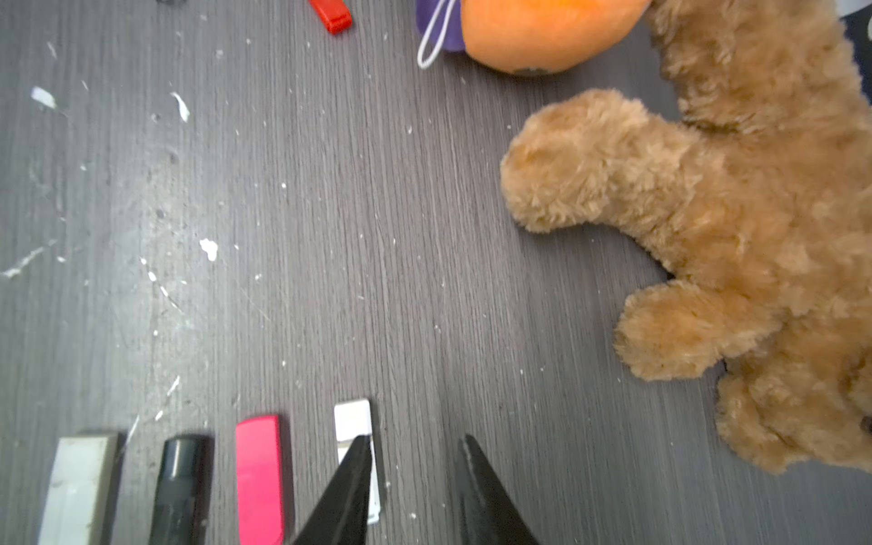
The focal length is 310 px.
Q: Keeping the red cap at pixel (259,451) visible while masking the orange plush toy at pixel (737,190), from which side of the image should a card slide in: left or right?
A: Right
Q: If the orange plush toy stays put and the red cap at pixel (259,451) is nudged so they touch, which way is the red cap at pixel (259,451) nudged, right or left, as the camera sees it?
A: Right
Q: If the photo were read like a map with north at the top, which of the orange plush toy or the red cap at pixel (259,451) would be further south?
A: The red cap
